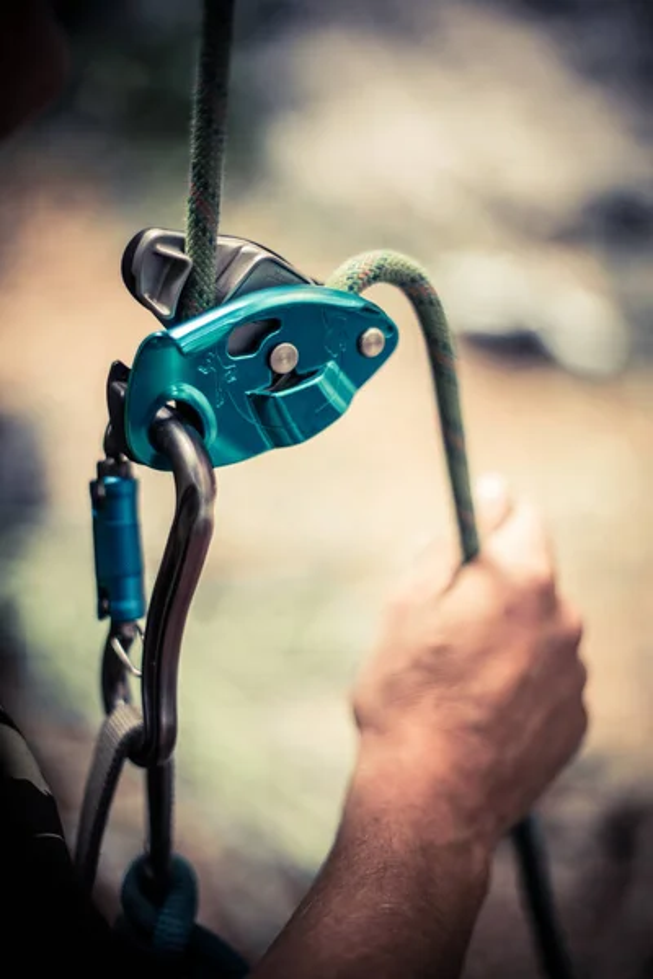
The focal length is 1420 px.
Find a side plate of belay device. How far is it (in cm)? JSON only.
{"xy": [257, 371], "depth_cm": 44.2}
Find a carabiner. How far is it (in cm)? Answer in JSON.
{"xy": [175, 581], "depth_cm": 43.4}
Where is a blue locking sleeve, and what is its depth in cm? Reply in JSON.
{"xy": [118, 549], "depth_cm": 48.2}
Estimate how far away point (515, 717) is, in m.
0.554
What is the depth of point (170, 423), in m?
0.430
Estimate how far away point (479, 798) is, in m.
0.537
